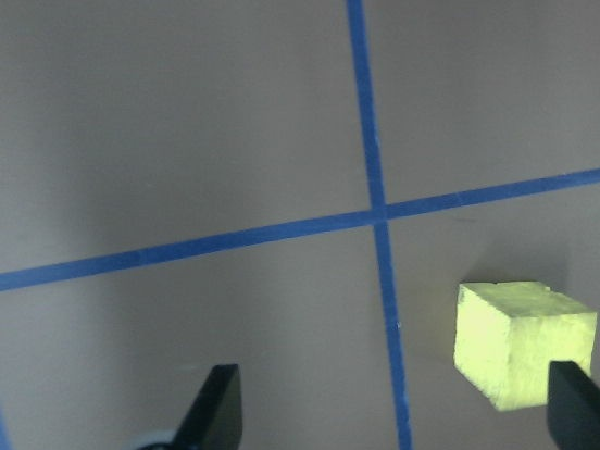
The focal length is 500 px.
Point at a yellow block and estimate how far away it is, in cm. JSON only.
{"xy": [515, 326], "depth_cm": 28.4}
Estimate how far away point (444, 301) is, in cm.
34.2
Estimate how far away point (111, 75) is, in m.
0.273
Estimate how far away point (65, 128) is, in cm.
27.2
